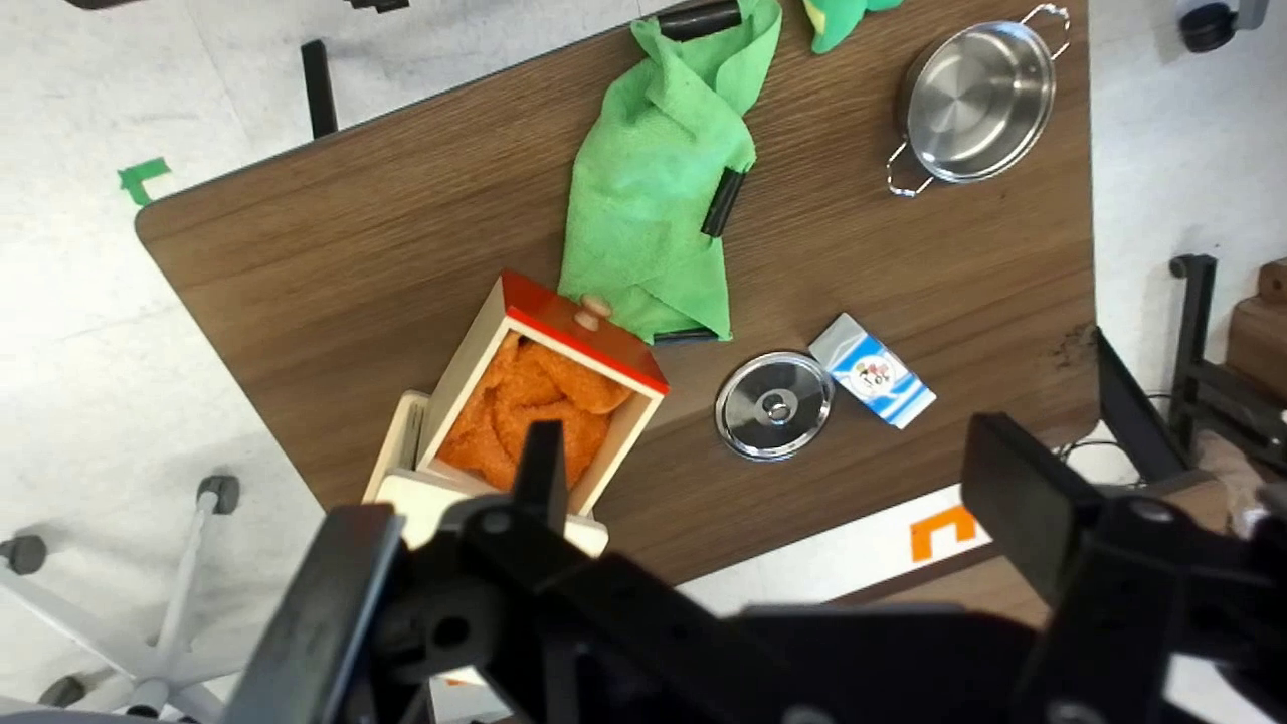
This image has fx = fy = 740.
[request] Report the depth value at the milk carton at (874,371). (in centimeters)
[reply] Around 58.5 centimeters
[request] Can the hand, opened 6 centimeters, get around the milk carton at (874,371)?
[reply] Yes
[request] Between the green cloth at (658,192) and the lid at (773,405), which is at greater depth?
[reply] The lid
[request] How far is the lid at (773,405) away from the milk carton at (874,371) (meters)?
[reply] Around 0.084 meters
